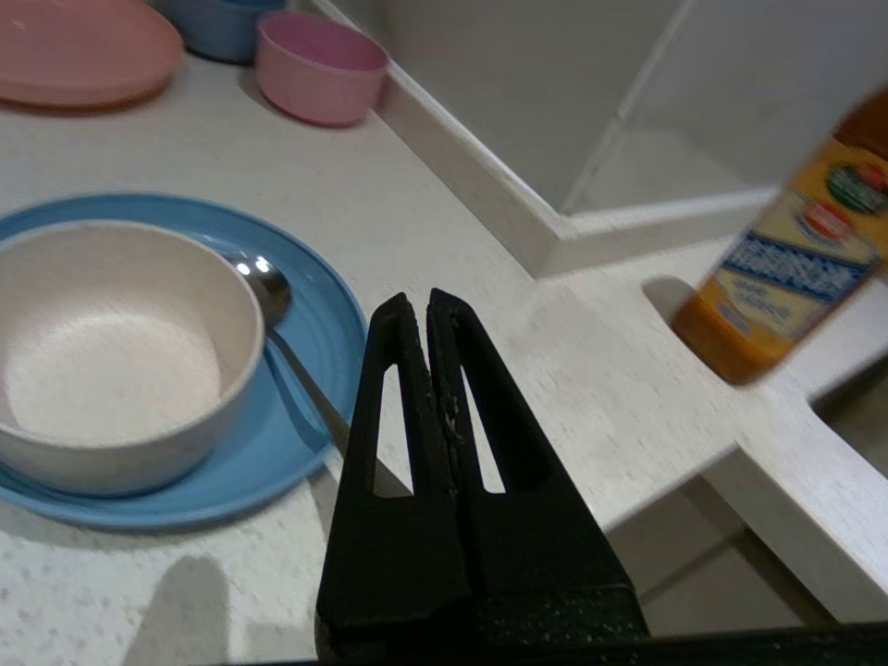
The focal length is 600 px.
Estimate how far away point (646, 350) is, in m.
0.425
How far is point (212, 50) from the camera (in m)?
0.527
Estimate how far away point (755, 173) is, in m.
0.540
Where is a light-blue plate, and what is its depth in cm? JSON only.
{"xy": [265, 454], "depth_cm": 26.3}
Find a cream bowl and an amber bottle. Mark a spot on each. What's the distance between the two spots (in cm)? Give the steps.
Cream bowl: pixel (98, 351), depth ≈ 27.5 cm
Amber bottle: pixel (811, 240), depth ≈ 34.8 cm
Gap in the image plane ≈ 38.9 cm
Depth gap = 34.8 - 27.5 = 7.3 cm
Straight-line distance = √(gap in the image plane² + depth gap²) = √(38.9² + 7.3²) = 39.6 cm
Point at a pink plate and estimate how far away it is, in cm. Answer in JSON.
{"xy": [26, 46], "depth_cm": 45.0}
